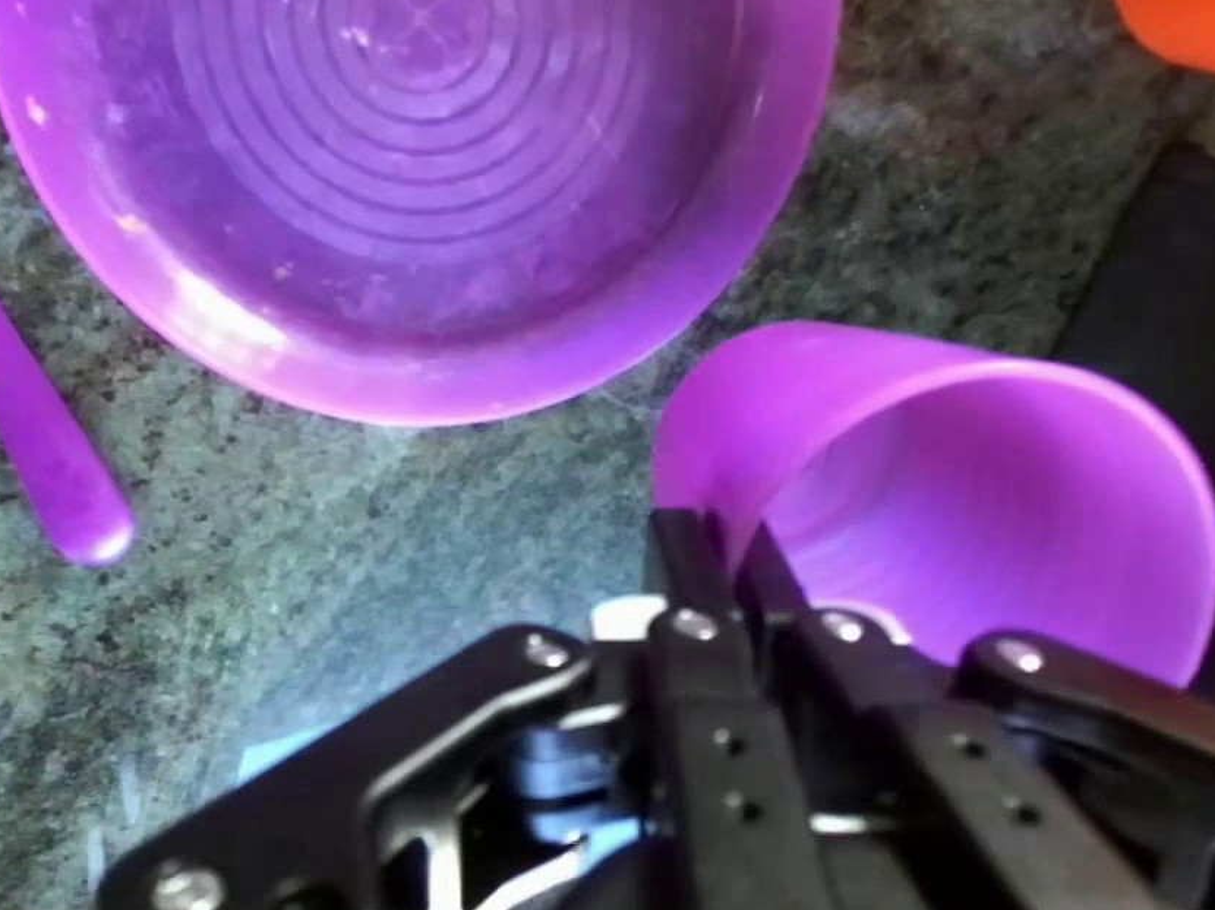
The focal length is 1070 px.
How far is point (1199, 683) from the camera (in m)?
0.270
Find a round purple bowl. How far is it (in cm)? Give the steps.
Pixel: (416, 158)
Edge pixels: (32, 182), (791, 182)
Size in pixels = 791 - 32 = 759 px
True size ~ 17.1 cm
Depth = focal length * true size / size in pixels = 1070 * 17.1 / 759 = 24.1 cm
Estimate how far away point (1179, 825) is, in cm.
10.5
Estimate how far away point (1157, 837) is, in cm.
10.7
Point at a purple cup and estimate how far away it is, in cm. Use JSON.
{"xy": [975, 487], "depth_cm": 20.1}
